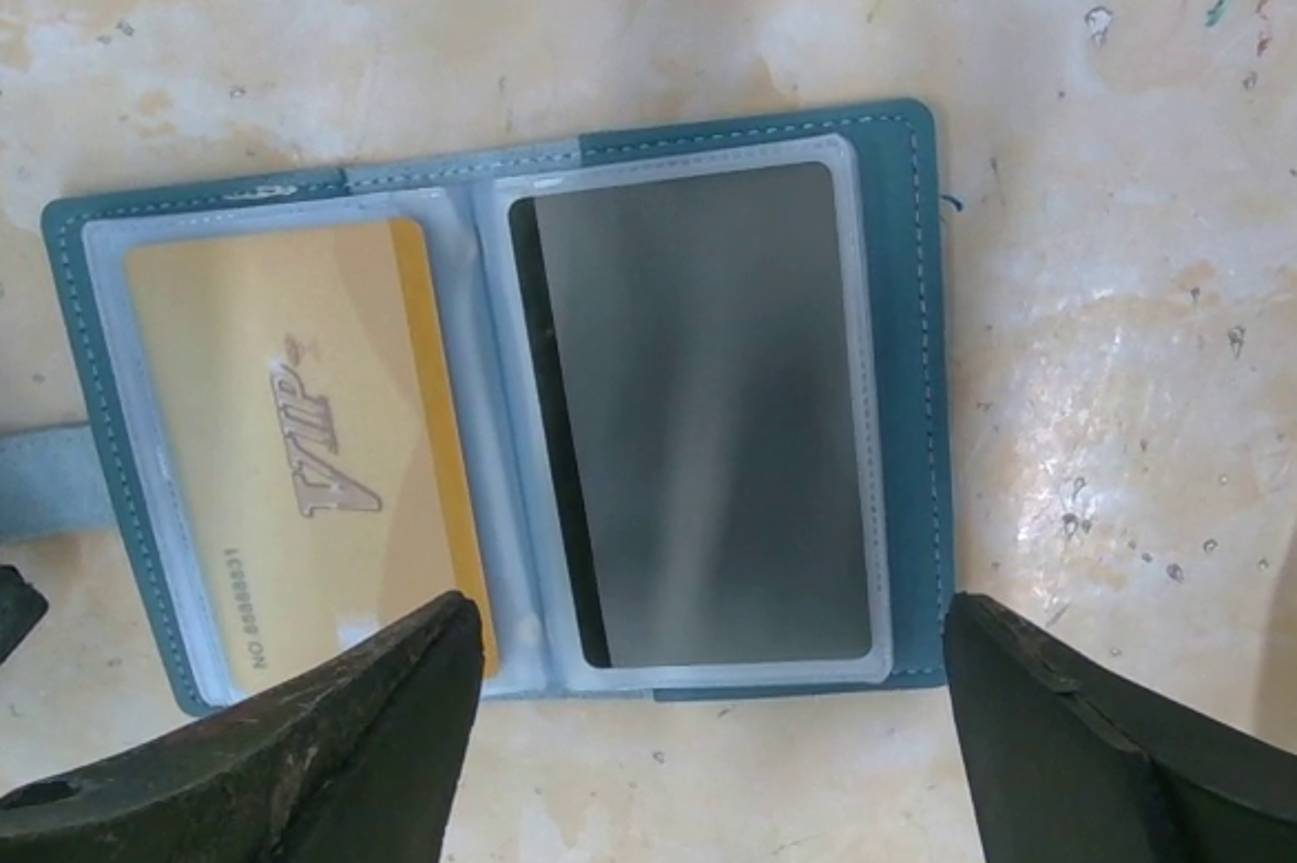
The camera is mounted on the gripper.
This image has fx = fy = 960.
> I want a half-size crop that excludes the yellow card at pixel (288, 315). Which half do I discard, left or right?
left
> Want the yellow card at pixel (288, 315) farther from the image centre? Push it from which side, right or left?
right
